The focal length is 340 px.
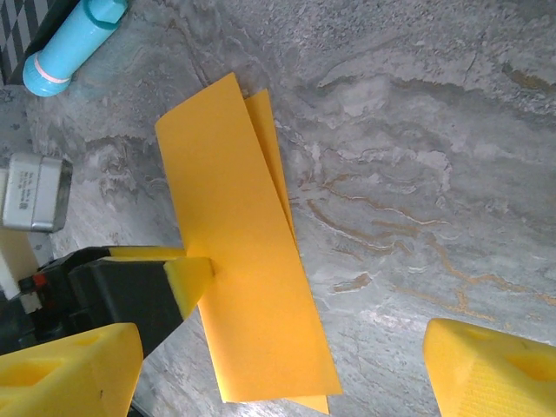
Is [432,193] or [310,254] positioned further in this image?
[310,254]

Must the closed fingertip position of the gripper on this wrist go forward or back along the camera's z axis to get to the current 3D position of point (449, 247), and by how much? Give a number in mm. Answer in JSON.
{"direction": "forward", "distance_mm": 46}

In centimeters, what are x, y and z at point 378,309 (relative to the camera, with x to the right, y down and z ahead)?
(4.9, 5.0, 16.8)

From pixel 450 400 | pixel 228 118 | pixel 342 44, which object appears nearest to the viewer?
pixel 450 400

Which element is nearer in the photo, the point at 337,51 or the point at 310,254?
the point at 337,51

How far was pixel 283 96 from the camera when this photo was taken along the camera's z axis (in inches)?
7.43

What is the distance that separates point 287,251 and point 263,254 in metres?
0.018

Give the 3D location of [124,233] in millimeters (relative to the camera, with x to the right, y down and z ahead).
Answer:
(-171, 27, 375)

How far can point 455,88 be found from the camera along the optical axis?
5.09 inches

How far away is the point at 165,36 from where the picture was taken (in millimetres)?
260

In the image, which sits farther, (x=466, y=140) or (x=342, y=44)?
(x=342, y=44)

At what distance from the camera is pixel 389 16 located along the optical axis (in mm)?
142

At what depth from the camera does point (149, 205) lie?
321 millimetres

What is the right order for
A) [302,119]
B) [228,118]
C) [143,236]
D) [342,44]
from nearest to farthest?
[342,44]
[302,119]
[228,118]
[143,236]

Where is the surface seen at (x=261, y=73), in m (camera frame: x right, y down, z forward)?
(-0.011, -0.079, 0.198)

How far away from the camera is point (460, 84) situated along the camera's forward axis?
12.8cm

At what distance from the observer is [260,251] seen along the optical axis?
0.212 metres

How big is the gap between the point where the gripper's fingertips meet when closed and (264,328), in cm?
13.0

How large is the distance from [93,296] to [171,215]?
0.415ft

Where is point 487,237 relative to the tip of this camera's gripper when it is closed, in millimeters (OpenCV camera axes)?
(79, -24, 36)

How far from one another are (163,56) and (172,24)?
2.6 cm

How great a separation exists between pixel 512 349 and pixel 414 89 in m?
0.105

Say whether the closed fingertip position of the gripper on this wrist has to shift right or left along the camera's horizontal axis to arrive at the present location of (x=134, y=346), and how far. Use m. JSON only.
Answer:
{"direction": "left", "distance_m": 0.040}

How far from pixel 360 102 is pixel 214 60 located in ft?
0.381

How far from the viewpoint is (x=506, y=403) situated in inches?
2.45

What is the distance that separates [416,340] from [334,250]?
0.058 metres

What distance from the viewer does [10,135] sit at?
61.8 centimetres
